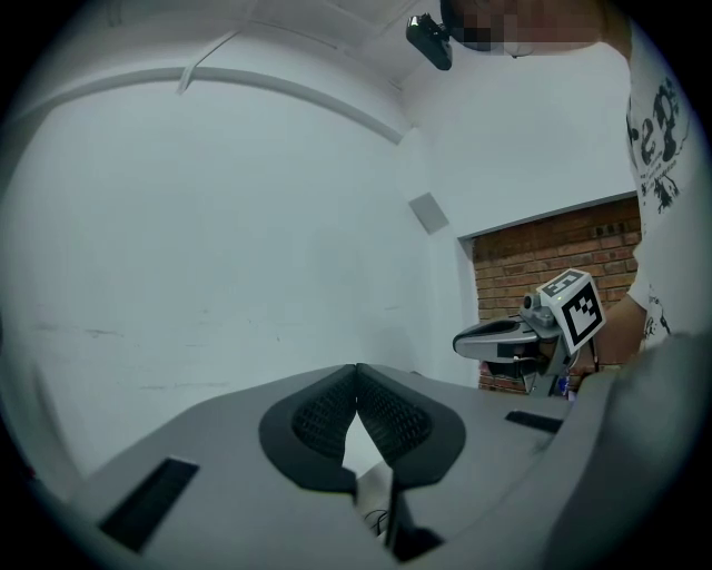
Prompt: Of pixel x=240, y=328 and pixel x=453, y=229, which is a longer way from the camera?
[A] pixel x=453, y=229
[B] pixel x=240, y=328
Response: A

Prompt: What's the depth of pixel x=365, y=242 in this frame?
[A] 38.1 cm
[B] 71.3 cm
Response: B

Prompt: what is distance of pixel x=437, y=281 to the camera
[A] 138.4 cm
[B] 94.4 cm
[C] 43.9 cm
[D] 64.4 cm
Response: B

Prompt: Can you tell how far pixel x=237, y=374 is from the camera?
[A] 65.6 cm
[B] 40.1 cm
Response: B

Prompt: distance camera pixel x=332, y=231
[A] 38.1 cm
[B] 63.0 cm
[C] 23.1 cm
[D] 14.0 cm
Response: B

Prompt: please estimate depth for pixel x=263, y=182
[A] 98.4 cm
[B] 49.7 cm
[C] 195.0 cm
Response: B

